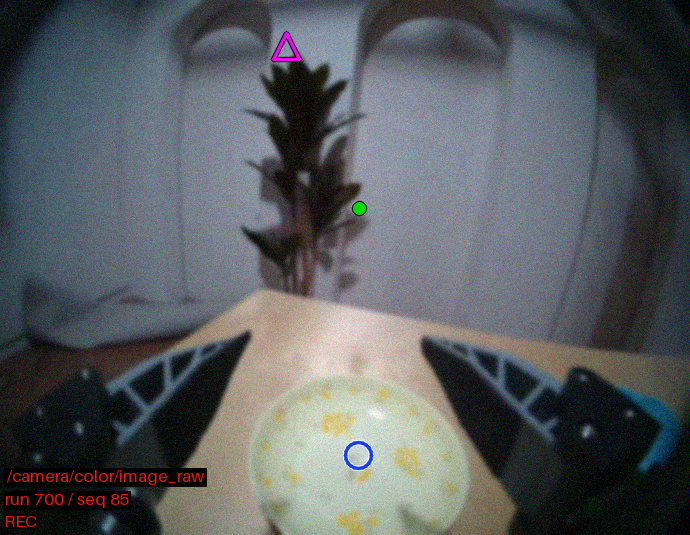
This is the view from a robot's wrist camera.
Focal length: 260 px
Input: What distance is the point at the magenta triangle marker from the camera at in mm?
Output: Approx. 1269mm.
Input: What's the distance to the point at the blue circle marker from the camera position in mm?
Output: Approx. 224mm.
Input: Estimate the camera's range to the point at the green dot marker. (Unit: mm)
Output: Approx. 1624mm.
